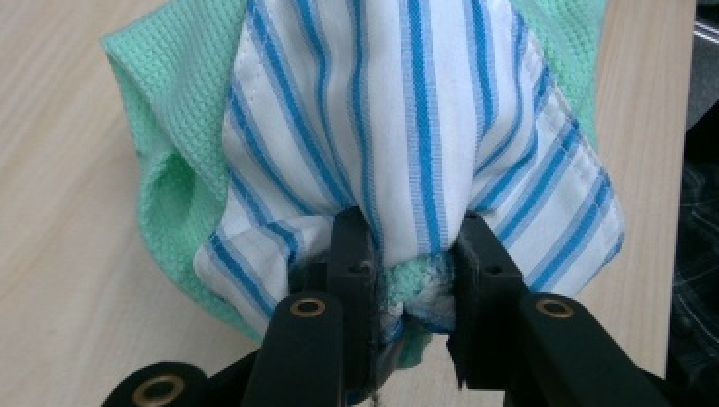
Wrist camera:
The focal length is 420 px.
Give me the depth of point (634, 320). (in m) Point (634, 320) sits about 0.183 m away.
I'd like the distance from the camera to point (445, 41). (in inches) Roughly 3.2 in.
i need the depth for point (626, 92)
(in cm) Its depth is about 22.1 cm.
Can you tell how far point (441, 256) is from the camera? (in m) Depth: 0.087 m.
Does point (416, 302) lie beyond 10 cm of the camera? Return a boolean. false
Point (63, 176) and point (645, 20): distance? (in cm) They're about 30.6 cm apart.
